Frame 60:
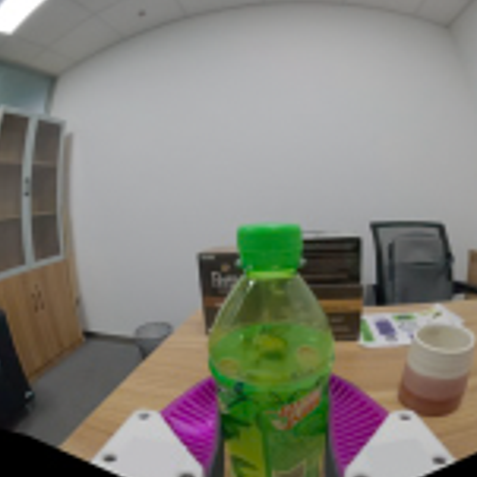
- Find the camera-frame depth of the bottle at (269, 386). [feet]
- Around 0.3 feet
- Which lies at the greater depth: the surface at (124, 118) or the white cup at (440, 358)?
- The surface at (124, 118)
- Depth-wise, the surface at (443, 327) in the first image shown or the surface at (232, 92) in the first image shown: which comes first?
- The surface at (443, 327) in the first image shown
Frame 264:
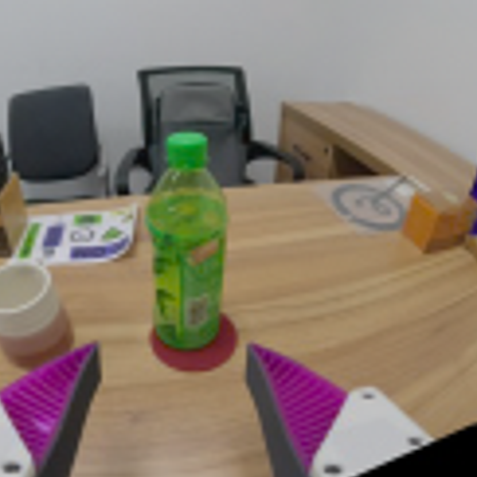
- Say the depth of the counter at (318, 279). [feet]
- Around 1.4 feet
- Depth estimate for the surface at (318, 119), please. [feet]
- Around 3.8 feet
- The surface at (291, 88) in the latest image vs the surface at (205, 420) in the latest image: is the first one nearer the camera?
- Nope
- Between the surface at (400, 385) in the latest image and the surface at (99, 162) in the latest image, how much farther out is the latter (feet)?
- Around 3.2 feet
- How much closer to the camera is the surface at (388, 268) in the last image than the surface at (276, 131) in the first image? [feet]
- 3.7 feet
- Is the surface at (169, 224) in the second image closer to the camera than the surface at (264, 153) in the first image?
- Yep
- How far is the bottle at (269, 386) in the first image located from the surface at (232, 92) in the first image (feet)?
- Around 6.0 feet
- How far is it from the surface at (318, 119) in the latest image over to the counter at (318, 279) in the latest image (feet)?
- Around 2.9 feet
